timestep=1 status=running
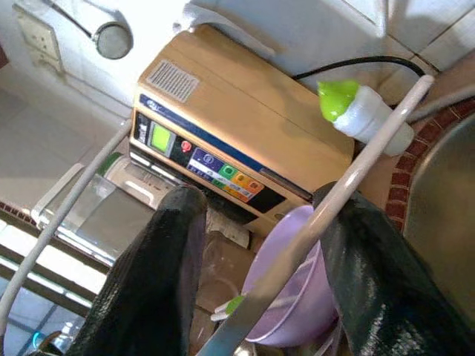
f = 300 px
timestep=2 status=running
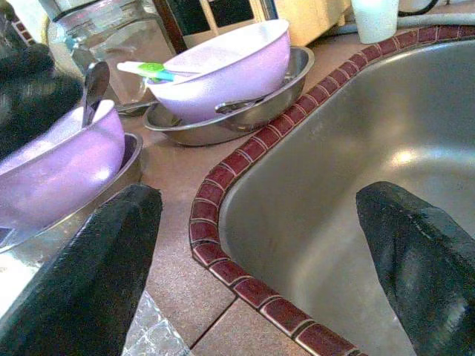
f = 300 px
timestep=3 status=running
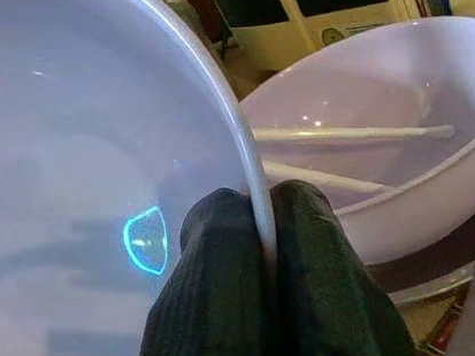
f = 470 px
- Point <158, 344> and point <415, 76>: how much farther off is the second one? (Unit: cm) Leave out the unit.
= 17.6
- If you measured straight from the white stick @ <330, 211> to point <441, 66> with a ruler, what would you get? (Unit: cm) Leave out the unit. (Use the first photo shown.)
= 33.8
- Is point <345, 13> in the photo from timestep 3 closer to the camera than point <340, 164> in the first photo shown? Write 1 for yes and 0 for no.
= 1
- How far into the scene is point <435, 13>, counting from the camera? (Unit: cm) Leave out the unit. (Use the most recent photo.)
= 25.2
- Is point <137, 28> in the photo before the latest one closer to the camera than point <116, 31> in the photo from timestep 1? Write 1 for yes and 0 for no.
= 1
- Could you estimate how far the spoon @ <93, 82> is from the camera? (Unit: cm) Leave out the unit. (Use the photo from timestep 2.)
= 20.5
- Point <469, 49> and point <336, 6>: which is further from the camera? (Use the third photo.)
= point <336, 6>
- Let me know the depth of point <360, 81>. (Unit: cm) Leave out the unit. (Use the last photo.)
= 25.2
